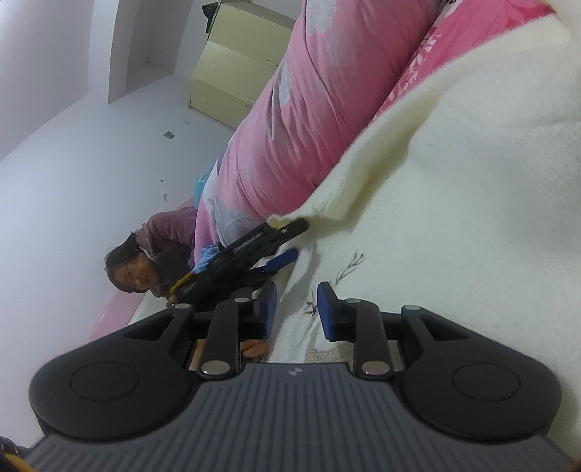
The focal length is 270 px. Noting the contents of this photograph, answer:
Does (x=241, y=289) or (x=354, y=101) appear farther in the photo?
(x=354, y=101)

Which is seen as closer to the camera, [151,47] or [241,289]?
[241,289]

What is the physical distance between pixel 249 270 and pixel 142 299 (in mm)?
1273

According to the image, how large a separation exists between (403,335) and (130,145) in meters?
2.27

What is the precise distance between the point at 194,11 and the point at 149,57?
2.786ft

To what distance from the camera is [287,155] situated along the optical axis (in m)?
0.44

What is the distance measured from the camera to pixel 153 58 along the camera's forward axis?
229.7 cm

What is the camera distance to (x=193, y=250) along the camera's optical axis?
86.5 centimetres

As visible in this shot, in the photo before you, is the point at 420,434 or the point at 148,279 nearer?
the point at 420,434

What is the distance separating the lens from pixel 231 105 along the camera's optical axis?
208.5 centimetres

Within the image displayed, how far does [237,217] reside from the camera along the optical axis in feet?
1.75

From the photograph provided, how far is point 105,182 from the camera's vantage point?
1.54 meters

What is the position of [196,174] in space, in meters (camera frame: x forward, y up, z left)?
(1.911, 0.393, 0.746)

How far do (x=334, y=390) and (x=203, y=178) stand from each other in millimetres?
1134

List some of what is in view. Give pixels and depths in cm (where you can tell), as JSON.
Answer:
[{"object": "garment", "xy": [454, 218]}, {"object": "person", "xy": [127, 268], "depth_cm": 86.3}]

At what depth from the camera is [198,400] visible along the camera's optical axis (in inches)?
1.75

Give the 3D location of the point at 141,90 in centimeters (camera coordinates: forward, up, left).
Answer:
(212.4, 135.8, 153.8)

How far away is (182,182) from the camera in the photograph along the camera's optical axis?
1.82 metres
